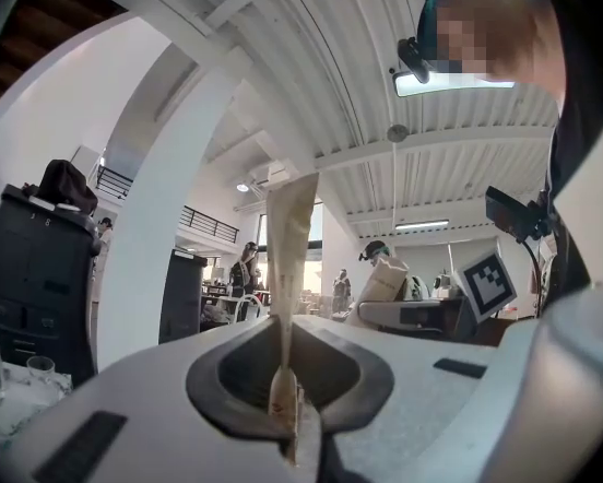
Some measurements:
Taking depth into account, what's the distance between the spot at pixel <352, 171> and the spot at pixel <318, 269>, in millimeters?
4073 mm

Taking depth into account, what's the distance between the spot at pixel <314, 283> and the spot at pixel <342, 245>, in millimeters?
1684 mm

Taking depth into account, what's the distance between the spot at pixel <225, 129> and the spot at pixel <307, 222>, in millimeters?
6270 mm

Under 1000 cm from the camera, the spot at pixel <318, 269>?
yes

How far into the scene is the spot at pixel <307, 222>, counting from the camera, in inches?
4.5 in

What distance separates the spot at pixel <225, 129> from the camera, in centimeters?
448.4 cm

